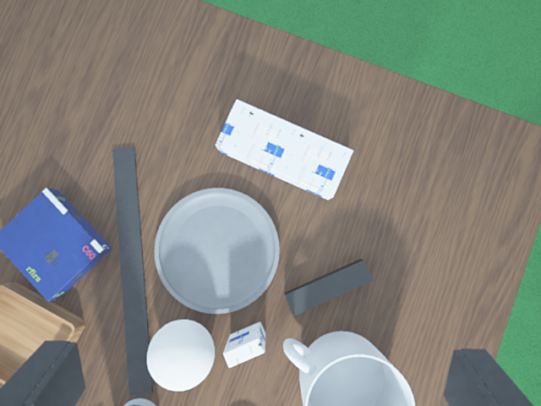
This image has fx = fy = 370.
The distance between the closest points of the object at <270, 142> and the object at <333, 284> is 3 in.
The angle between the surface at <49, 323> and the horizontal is 0 degrees.
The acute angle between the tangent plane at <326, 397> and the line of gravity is 90 degrees.
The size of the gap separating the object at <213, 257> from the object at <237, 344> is 1 in.
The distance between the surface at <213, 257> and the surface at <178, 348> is 4 in.
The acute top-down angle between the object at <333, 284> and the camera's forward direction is 66 degrees.
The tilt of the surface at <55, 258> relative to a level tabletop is 0 degrees.
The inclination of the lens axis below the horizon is 86 degrees.
